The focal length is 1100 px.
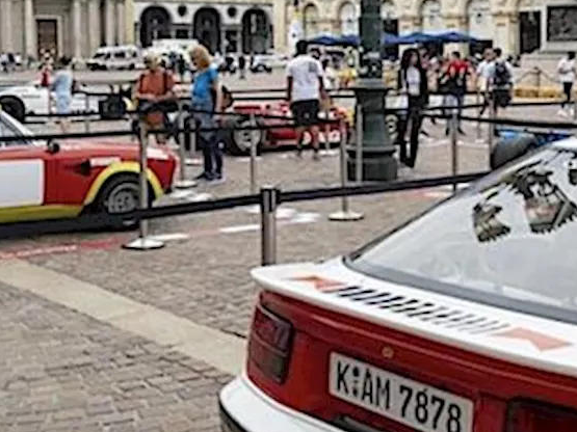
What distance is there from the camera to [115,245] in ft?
34.9

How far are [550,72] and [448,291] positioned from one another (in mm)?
28307

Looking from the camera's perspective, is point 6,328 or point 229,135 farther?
point 229,135

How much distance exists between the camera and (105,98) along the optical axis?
85.5 feet

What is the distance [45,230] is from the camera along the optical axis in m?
7.12

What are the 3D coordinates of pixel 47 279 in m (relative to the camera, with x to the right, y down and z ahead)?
(-1.98, 0.52, 9.11)

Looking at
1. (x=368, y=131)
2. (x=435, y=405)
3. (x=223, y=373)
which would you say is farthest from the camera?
(x=368, y=131)

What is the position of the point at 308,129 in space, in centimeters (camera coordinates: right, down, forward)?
(34, -150, 1888)

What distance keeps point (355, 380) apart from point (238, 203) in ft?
13.2

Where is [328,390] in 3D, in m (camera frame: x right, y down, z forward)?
(0.13, 0.56, 3.58)

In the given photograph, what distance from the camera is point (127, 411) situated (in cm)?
591

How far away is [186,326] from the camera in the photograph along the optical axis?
7.60 m

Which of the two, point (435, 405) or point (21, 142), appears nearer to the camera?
point (435, 405)

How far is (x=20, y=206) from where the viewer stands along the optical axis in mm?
10633

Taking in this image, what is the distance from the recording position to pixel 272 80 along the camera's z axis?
192 feet

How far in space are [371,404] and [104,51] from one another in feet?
251

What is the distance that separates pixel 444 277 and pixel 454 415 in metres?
0.78

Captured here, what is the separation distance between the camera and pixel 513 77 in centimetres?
3287

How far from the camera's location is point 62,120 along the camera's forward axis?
23898mm

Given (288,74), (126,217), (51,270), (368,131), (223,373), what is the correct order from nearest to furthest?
(223,373), (126,217), (51,270), (368,131), (288,74)

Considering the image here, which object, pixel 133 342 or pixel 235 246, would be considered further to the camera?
pixel 235 246

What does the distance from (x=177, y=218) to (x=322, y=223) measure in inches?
65.1

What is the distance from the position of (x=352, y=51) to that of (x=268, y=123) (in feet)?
114
